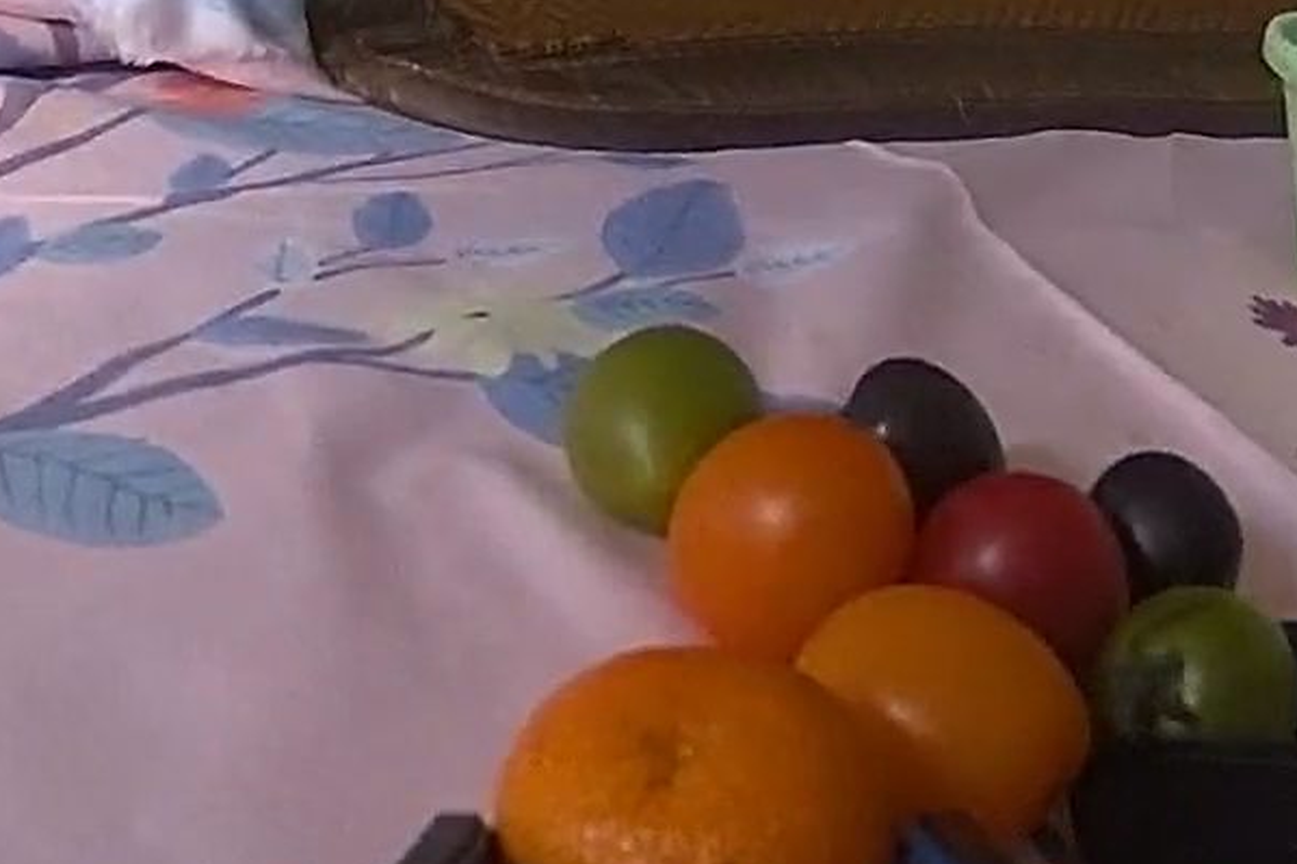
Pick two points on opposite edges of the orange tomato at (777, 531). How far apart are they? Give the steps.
Physical span ≈ 3.3 cm
Opposite edges: (679, 603), (888, 451)
Span in pixels = sqrt((888 - 679)^2 + (603 - 451)^2) = 258 px
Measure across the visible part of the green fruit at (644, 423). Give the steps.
Physical span ≈ 2.9 cm
Opposite edges: (585, 497), (715, 338)
Span in pixels = sqrt((715 - 585)^2 + (497 - 338)^2) = 205 px
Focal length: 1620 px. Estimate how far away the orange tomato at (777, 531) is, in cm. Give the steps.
Depth = focal length * physical span / span in pixels = 1620 * 3.3 / 258 = 20.7 cm
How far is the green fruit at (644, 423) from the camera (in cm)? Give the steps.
Depth = focal length * physical span / span in pixels = 1620 * 2.9 / 205 = 22.9 cm
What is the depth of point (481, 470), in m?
0.24
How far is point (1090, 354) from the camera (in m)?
0.29
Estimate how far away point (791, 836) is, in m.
0.14
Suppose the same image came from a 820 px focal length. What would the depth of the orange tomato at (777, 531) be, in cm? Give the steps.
Depth = focal length * physical span / span in pixels = 820 * 3.3 / 258 = 10.5 cm
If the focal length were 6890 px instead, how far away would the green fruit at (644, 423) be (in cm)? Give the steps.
Depth = focal length * physical span / span in pixels = 6890 * 2.9 / 205 = 97.5 cm
